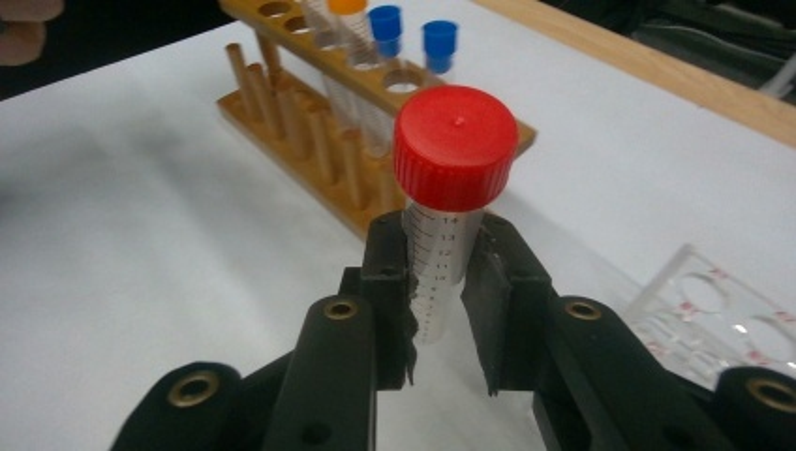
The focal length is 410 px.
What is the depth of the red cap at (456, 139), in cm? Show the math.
True size ≈ 1.8 cm
Edge pixels: (456, 87), (456, 211)
Size in pixels = 211 - 87 = 124 px
Depth = focal length × true size / size in pixels = 410 × 1.8 / 124 = 6.0 cm
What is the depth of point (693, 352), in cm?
14.5
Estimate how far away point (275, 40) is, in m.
0.262
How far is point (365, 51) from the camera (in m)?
0.225
